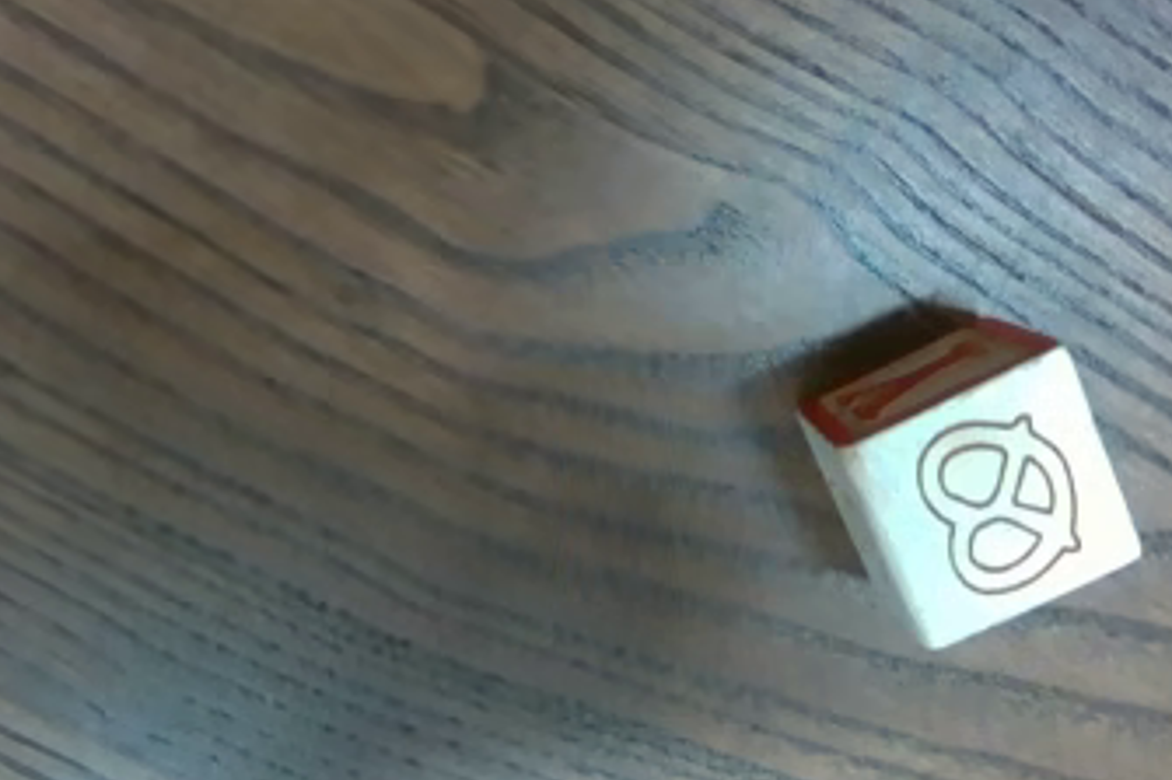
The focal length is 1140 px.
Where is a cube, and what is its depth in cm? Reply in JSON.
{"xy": [960, 449], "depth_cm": 13.9}
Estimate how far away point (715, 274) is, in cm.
16.2
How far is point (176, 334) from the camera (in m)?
0.165
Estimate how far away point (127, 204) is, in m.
0.160
